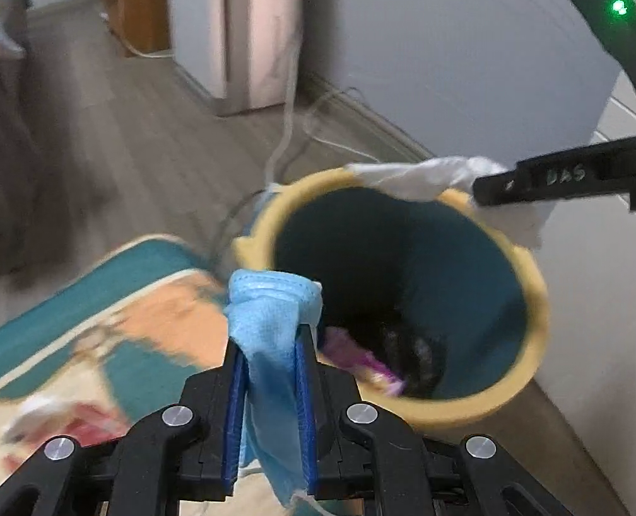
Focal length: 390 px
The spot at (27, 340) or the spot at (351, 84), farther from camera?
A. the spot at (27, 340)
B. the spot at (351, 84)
B
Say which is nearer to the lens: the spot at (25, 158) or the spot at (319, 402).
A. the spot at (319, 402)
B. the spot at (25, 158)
A
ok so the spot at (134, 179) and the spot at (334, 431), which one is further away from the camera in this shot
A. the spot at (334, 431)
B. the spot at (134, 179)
B
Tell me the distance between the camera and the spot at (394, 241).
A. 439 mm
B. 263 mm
A
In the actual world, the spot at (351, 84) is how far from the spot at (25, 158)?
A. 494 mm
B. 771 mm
B
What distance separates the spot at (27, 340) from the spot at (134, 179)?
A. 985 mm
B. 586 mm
B
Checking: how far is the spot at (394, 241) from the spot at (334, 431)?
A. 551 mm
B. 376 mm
B
